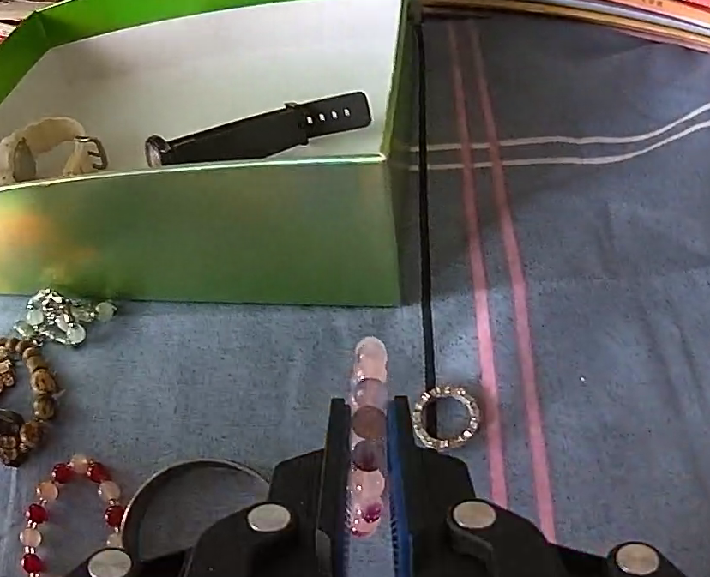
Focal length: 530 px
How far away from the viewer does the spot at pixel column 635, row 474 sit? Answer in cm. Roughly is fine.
The depth is 15 centimetres.
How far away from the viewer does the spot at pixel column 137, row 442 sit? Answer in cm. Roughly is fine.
The depth is 18 centimetres.
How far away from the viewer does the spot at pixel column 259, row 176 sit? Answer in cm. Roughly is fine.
The depth is 15 centimetres.
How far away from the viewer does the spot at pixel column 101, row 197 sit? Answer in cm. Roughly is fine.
The depth is 16 centimetres.
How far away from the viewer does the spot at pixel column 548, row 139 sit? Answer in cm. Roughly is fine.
The depth is 24 centimetres.
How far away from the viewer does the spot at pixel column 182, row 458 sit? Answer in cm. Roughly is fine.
The depth is 17 centimetres.
